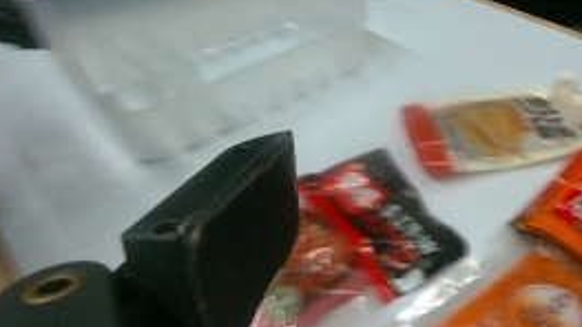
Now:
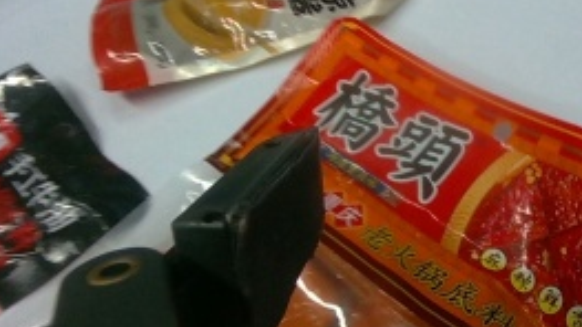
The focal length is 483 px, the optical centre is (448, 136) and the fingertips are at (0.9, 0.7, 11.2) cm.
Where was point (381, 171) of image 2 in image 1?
out of view
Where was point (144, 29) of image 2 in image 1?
[447, 135]
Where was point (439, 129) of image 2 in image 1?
out of view
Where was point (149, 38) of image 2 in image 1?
[451, 141]
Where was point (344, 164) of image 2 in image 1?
out of view
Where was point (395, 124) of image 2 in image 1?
out of view
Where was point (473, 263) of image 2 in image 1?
out of view
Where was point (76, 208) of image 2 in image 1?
[434, 243]
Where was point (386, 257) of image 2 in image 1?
out of view
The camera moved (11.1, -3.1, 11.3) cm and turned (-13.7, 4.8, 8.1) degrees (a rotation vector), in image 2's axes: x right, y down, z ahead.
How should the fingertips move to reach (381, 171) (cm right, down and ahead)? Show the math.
Match in image 1: out of view, so can't triangulate
Depth by eye ≈ 18.4 cm
Right of the camera = (x - centre x) * depth / focal length = (381 - 448) * 18.4 / 483 = -2.6 cm
Down from the camera = (y - centre y) * depth / focal length = (171 - 136) * 18.4 / 483 = 1.3 cm
Offset = (right, down, depth) - fingertips = (-2.6, 1.3, 18.4) - (0.9, 0.7, 11.2) = (-3.5, 0.6, 7.2) cm
Between the fingers? no
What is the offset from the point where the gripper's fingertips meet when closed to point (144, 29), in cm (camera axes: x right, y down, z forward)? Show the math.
Match in image 1: (447, 135)
Lens distortion: small
Without the rotation = (447, 135) rotated by (13.7, -4.8, -8.1) degrees = (397, 20)
Parallax in x = 397 - 144 = 253 px
Pixels from centre = 397 - 448 = -51 px
Depth = (focal length * move right - pixels from centre * move ahead) / parallax = (483 * 11.1 - (-51) * 11.3) / 253 = (5361.3 - (-576.3)) / 253 = 5937.6 / 253 = 23.5 cm
Right of the camera = (x - centre x) * depth / focal length = (144 - 448) * 23.5 / 483 = -14.8 cm
Down from the camera = (y - centre y) * depth / focal length = (29 - 136) * 23.5 / 483 = -5.2 cm
Offset = (right, down, depth) - fingertips = (-14.8, -5.2, 23.5) - (0.9, 0.7, 11.2) = (-15.7, -5.9, 12.3) cm
Between the fingers? no
